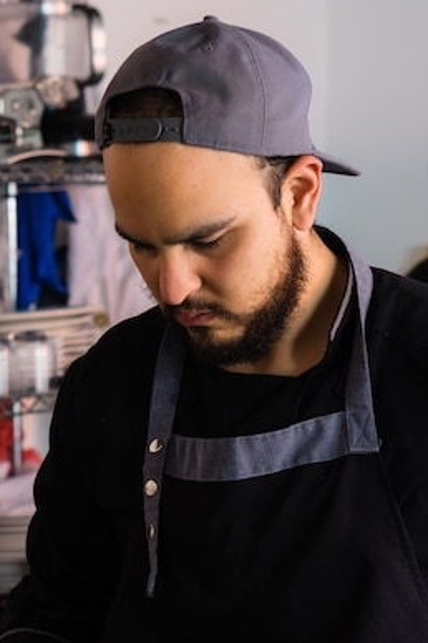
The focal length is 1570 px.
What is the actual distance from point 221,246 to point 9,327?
1.96m

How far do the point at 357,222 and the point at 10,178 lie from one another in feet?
4.59

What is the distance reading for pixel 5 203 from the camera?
358 cm

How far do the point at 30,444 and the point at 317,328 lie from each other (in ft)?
7.39

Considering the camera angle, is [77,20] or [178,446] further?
[77,20]

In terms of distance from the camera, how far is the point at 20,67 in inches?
133

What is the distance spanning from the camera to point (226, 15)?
412cm

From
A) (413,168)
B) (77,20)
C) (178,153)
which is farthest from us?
(413,168)

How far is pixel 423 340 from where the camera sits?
1.48m

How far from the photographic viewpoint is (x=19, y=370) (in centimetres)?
323

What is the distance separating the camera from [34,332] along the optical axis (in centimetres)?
330

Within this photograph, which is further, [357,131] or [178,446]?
[357,131]

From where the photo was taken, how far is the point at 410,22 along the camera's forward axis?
429 centimetres

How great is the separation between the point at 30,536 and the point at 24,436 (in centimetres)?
202

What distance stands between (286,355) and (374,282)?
11 cm

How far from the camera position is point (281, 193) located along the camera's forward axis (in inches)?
57.4

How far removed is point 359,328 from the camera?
149 cm

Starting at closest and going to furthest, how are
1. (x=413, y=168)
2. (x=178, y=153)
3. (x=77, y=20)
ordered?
1. (x=178, y=153)
2. (x=77, y=20)
3. (x=413, y=168)

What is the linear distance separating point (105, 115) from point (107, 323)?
86.5 inches

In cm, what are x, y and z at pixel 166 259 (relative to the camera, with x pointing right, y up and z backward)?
(-4, 6, -141)

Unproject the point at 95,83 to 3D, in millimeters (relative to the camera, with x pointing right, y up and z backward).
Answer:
(-256, 513, -3426)

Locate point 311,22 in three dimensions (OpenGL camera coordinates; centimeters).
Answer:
(27, 84, -444)

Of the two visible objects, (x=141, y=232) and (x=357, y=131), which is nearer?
(x=141, y=232)
